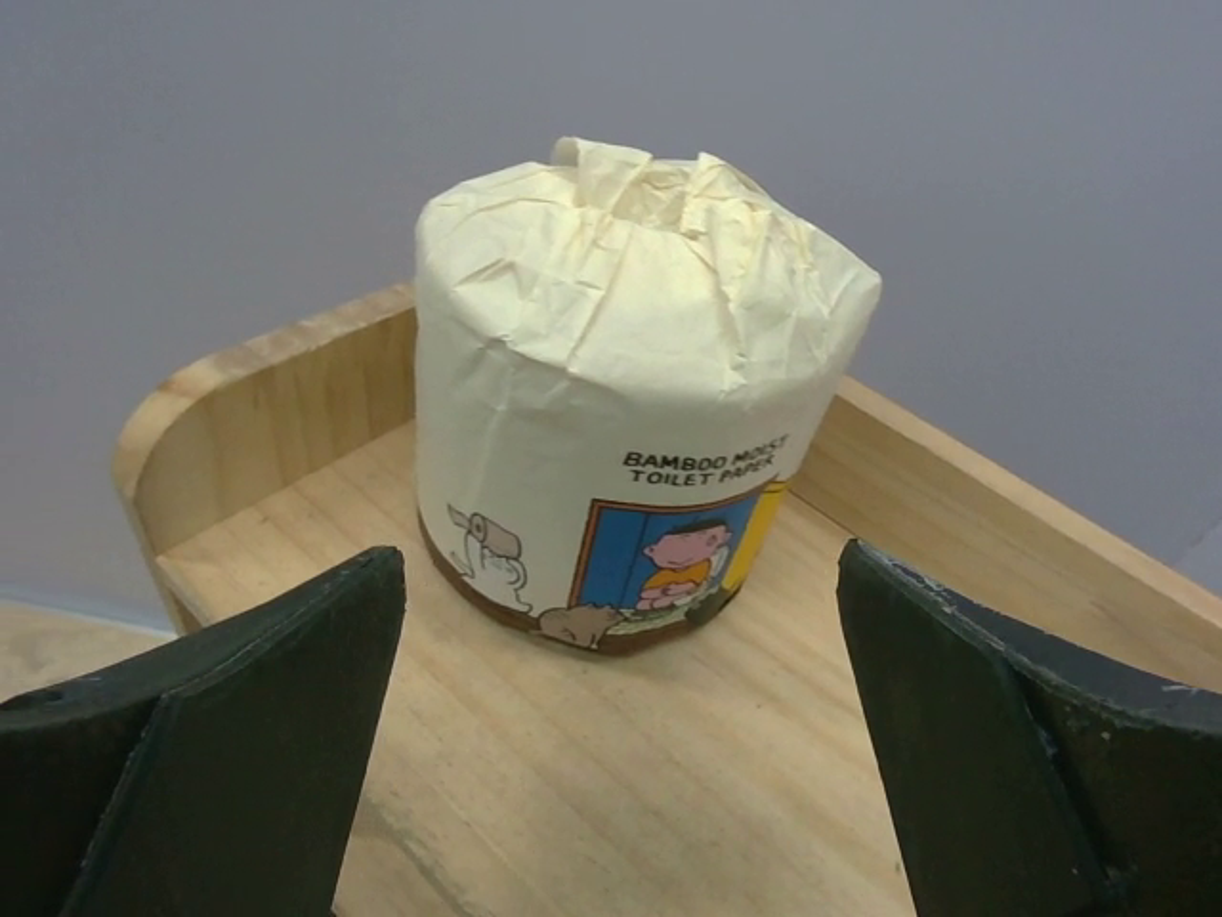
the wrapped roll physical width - 10.6 centimeters
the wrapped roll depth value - 16.0 centimeters
